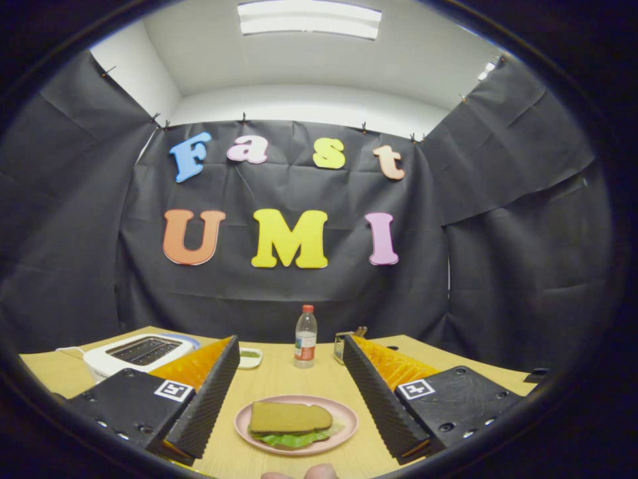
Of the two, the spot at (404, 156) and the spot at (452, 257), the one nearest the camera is the spot at (452, 257).
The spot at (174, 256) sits 833 millimeters from the camera.
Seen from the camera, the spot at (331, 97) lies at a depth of 1401 millimeters.
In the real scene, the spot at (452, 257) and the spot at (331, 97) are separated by 1635 millimeters, point to point.
